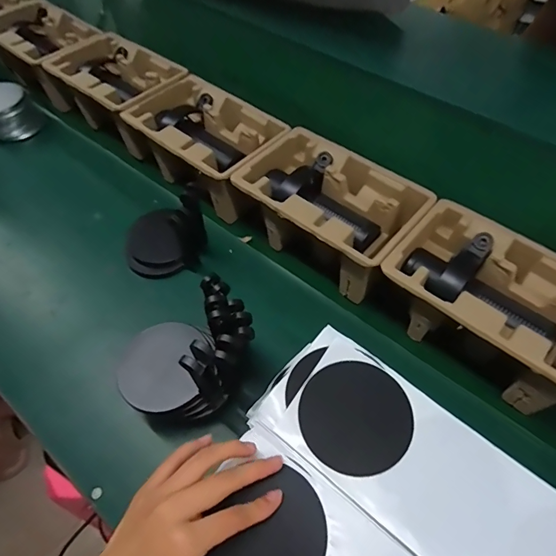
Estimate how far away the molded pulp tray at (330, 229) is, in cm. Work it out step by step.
Edge pixels: (230, 176), (377, 277)
Real size ~ 24.2 cm
Size in the image = sqrt((377 - 230)**2 + (277 - 176)**2) = 178 px
Focal length ~ 410 px
Depth = focal length * real size / size in the image = 410 * 24.2 / 178 = 55.7 cm
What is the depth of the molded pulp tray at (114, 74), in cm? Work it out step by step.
Edge pixels: (89, 125), (185, 68)
Real size ~ 20.0 cm
Size in the image = sqrt((185 - 89)**2 + (125 - 68)**2) = 112 px
Depth = focal length * real size / size in the image = 410 * 20.0 / 112 = 73.2 cm
